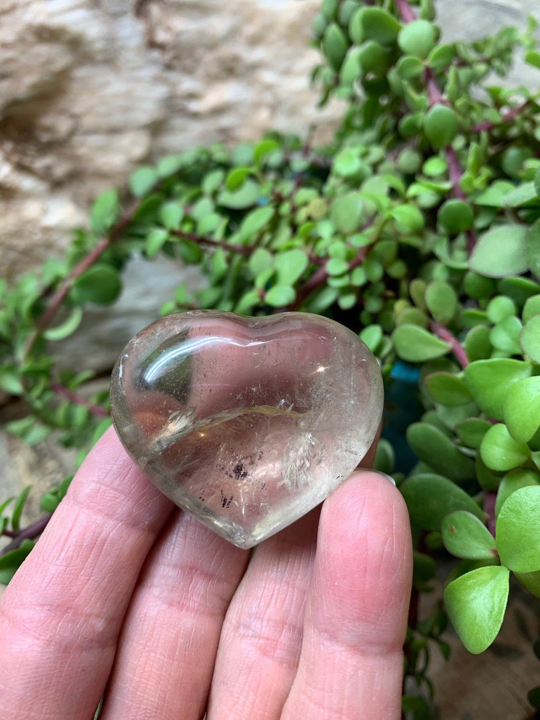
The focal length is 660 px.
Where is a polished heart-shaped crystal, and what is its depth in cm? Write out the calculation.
Pixel: (247, 414)
Edge pixels: (111, 410), (379, 416)
Size in pixels = √((379 − 111)² + (416 − 410)²) = 268 px
Actual size ≈ 5.0 cm
Distance from the camera = focal length × actual size / size in pixels = 660 × 5.0 / 268 = 12.3 cm
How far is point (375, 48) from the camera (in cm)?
14.8
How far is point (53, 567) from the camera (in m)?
0.129
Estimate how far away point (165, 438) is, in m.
0.121
